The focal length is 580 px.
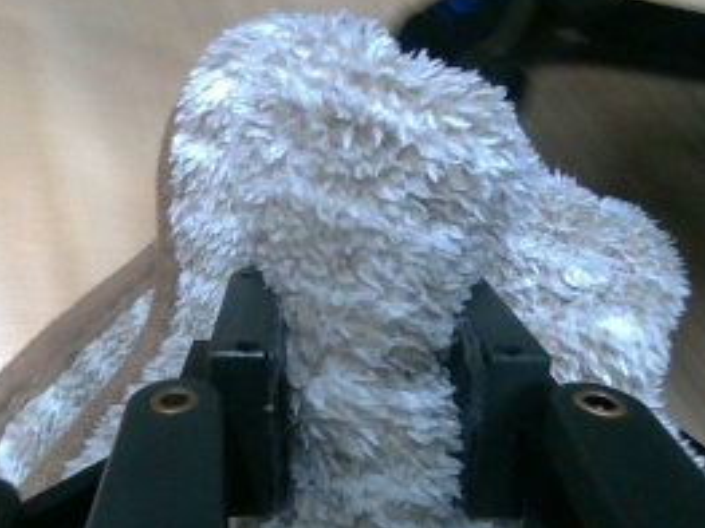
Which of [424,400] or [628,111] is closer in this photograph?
[424,400]

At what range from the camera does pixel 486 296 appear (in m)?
0.09

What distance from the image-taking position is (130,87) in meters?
0.17

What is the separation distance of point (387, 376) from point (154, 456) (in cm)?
3.8

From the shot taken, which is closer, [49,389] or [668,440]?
[668,440]

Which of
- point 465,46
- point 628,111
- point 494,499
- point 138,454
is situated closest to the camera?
point 138,454

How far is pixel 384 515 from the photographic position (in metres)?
0.08

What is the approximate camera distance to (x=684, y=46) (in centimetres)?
28.5

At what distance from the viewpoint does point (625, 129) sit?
0.24m

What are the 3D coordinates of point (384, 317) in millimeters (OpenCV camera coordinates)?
(5, 8, 87)

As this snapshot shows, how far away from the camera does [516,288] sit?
10.8cm

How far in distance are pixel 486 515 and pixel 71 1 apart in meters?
0.19

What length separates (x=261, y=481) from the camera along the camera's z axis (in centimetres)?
7.7

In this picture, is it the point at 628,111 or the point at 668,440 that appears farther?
the point at 628,111

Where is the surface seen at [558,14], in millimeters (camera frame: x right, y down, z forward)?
(84, -102, 252)

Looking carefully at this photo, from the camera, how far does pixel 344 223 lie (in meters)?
0.09

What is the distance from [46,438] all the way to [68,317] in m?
0.03

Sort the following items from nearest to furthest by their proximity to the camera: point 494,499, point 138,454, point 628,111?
point 138,454, point 494,499, point 628,111

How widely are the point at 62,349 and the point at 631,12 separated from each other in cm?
28.3

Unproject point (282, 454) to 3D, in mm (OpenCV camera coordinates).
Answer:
(-10, 27, 80)

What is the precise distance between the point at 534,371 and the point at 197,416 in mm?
43

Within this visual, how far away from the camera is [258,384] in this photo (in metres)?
0.07
